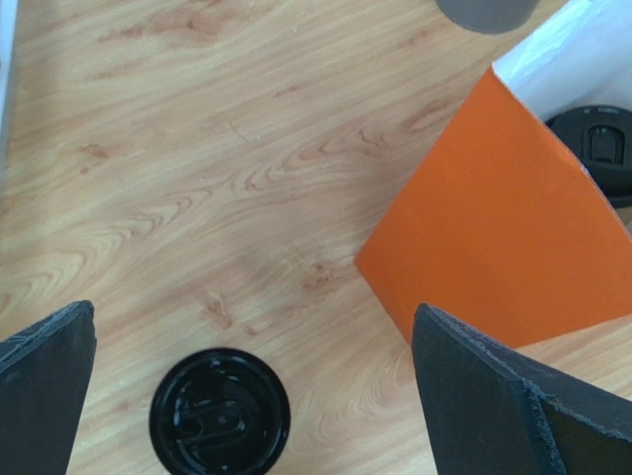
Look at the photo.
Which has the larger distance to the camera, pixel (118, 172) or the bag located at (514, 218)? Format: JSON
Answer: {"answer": "pixel (118, 172)"}
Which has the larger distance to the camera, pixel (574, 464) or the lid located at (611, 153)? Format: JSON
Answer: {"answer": "lid located at (611, 153)"}
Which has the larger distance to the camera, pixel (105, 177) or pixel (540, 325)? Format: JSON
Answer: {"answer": "pixel (105, 177)"}
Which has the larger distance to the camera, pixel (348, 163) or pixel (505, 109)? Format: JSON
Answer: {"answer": "pixel (348, 163)"}
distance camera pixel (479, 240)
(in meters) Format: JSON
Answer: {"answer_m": 0.302}
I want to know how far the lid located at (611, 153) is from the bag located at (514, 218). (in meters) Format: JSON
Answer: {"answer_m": 0.176}
